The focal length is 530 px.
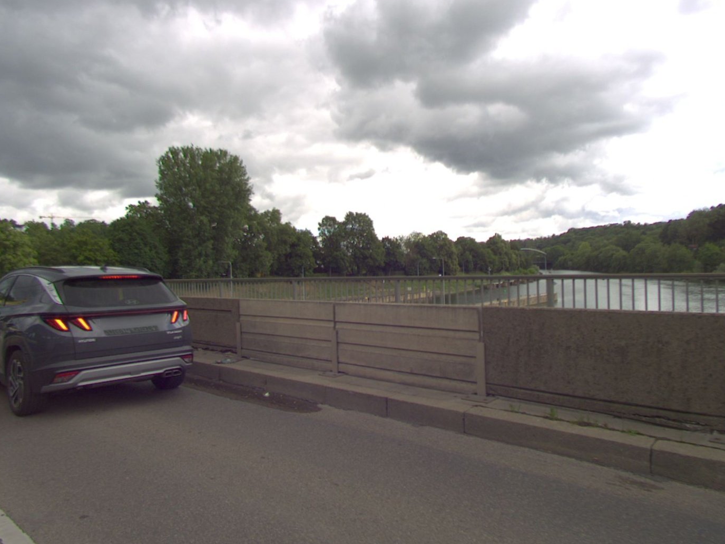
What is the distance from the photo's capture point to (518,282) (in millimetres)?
6462

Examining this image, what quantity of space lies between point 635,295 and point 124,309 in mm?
5214

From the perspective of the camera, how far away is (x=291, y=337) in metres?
7.15

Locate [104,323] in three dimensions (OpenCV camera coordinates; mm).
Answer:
(-2418, 466, 5042)

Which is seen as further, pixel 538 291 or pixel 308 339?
pixel 308 339

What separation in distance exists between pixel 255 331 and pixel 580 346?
4.71 meters

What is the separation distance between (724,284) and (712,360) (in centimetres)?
163

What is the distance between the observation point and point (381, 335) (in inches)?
237

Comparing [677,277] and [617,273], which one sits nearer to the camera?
[677,277]

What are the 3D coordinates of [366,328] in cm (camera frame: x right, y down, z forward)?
(5, 64, 616)

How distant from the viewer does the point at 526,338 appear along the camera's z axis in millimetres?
4777

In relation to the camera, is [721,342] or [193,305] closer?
[721,342]

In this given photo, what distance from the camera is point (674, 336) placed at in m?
3.96

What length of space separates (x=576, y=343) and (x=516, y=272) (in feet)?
6.93

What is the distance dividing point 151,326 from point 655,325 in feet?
14.8

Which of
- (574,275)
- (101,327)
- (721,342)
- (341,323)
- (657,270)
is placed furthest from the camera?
(341,323)

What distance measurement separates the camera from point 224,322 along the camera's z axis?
5.94m

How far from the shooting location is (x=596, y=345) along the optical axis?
433 centimetres

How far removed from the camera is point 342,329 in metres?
6.44

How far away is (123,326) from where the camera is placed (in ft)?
16.7

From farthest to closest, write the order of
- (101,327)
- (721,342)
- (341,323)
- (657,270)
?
(341,323)
(657,270)
(101,327)
(721,342)

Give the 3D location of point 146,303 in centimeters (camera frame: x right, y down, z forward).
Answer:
(-216, 30, 536)

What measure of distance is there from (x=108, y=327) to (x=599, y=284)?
16.9 ft
